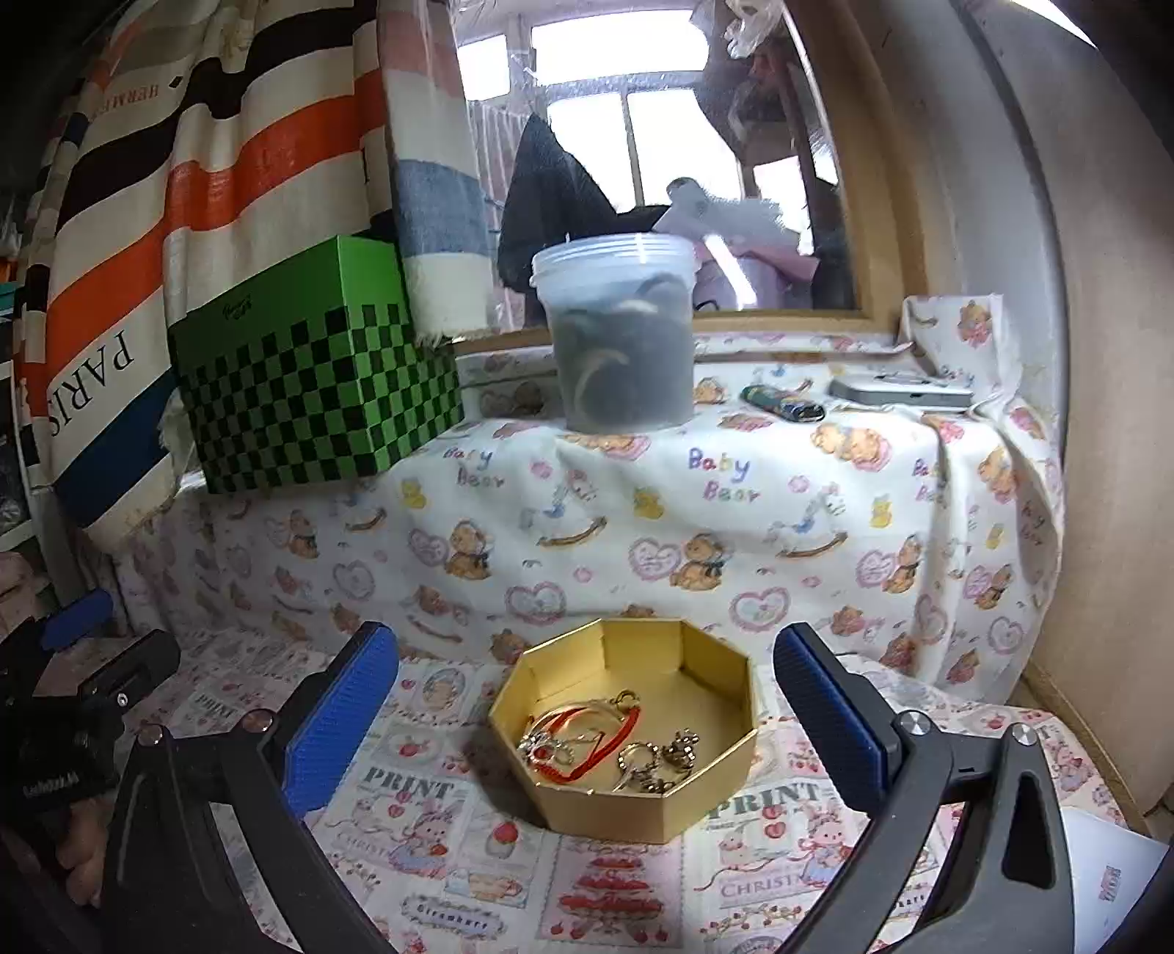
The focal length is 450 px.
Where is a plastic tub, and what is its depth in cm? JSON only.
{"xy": [617, 296], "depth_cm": 21.1}
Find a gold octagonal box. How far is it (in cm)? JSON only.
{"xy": [690, 680], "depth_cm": 24.2}
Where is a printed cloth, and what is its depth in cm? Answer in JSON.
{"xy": [430, 833], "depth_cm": 15.4}
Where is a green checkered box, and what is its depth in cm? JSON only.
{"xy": [303, 372], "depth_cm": 20.4}
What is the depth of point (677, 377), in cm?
23.5
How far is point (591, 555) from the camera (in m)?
0.246
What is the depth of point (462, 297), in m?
0.252
